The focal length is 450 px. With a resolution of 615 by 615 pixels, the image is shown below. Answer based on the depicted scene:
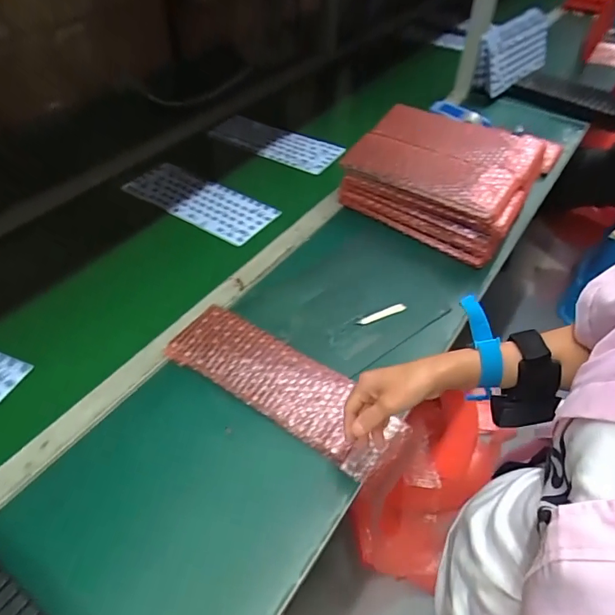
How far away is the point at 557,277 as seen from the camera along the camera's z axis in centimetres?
186.0

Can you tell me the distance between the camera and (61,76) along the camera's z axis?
1.294 metres

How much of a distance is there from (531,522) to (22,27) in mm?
1585

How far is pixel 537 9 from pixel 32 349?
148.3 cm

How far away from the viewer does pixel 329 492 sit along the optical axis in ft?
2.071

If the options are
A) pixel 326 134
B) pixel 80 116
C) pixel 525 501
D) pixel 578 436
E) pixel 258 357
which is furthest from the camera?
pixel 326 134

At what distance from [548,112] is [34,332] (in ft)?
3.938

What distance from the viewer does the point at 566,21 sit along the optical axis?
55.90 inches

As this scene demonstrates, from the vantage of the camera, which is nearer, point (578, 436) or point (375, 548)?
point (578, 436)

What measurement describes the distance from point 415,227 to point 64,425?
605 millimetres

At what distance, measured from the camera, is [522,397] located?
41.7 cm

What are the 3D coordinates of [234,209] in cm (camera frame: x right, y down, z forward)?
(-13.9, -18.7, 84.9)

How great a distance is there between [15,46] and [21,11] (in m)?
0.121

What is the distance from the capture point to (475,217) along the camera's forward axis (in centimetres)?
70.2

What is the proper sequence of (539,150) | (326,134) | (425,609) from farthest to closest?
(326,134) → (425,609) → (539,150)

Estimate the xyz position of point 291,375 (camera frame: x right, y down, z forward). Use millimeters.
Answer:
(-21, 88, 578)

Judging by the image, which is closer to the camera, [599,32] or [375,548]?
[375,548]

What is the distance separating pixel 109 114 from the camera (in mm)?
1383

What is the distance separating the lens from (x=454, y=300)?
2.283 ft

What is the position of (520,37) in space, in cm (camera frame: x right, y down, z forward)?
(55.1, -70.0, 115.5)

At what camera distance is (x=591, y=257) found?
5.888ft

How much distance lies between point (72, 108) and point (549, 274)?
1839 millimetres

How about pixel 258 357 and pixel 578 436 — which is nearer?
pixel 578 436
